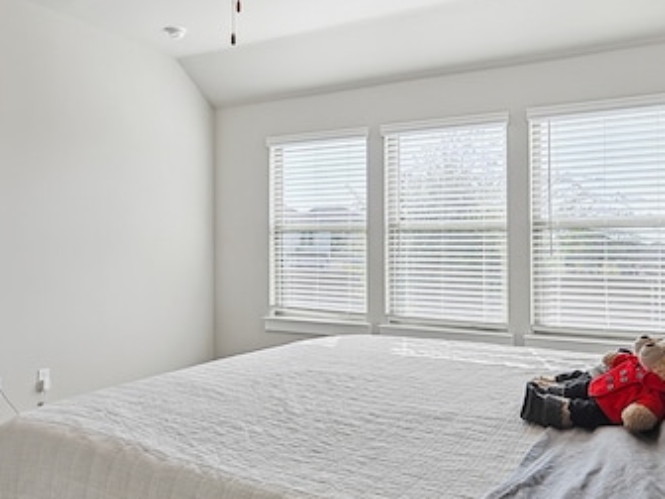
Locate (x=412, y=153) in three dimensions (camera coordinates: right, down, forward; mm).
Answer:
(571, -693, 4679)

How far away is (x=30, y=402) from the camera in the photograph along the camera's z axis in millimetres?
3765

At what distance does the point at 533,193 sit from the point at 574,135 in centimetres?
43

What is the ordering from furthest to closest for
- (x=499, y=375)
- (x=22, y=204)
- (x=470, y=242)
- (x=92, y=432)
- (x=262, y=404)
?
(x=470, y=242), (x=22, y=204), (x=499, y=375), (x=262, y=404), (x=92, y=432)

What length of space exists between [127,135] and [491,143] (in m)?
2.52

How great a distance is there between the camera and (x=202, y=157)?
524 cm

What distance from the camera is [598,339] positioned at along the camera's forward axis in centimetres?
404

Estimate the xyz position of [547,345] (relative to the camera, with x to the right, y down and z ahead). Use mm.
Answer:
(1369, 617, 4190)

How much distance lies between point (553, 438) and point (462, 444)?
0.72 ft

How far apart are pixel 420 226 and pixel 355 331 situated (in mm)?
929

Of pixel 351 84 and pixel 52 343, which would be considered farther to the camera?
pixel 351 84

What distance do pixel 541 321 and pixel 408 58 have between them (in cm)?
197

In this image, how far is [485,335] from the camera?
14.4ft

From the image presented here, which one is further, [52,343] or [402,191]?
[402,191]

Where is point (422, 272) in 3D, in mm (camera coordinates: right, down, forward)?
(640, 165, 4660)

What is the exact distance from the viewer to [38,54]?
3.83 meters

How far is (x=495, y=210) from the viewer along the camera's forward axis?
438 centimetres

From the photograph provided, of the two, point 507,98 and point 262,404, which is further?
point 507,98

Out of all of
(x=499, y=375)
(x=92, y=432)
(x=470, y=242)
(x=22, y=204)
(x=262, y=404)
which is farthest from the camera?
(x=470, y=242)

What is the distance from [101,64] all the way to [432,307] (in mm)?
2840

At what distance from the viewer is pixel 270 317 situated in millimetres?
5123

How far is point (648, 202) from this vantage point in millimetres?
3961

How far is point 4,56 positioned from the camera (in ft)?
11.9
